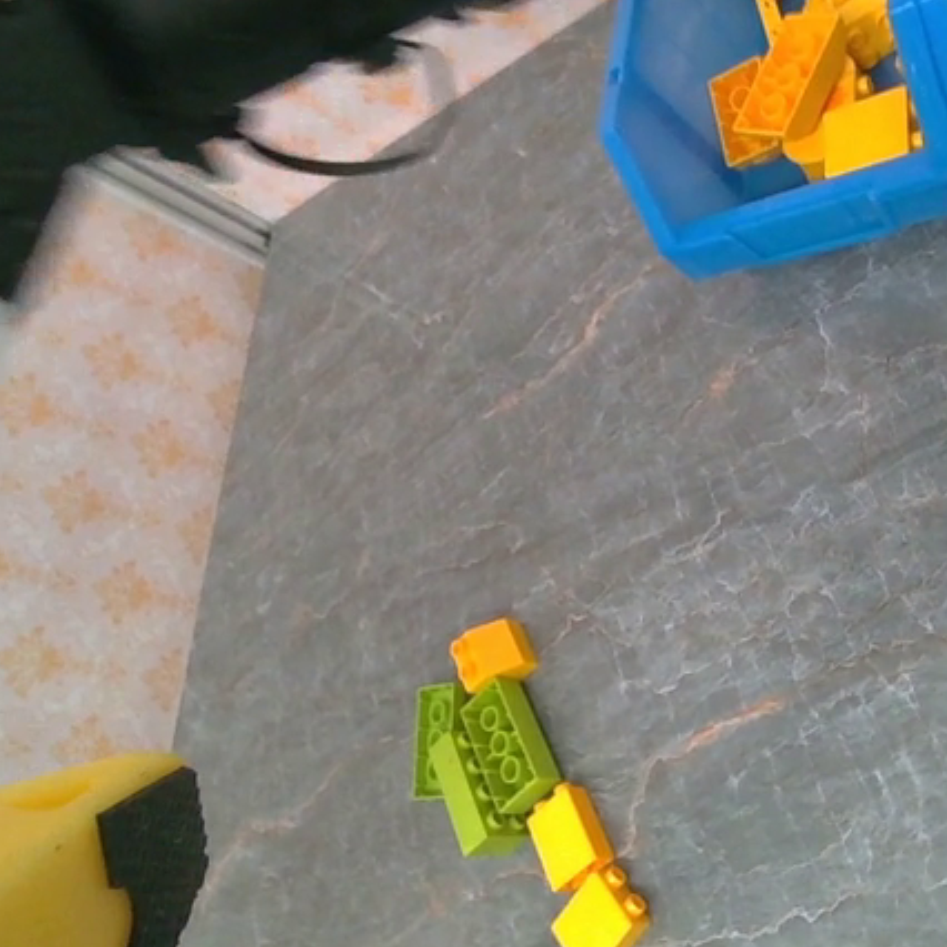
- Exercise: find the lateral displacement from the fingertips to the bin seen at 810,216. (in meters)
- Right: 0.096 meters
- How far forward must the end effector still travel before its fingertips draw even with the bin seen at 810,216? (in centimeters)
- About 33.4 centimeters
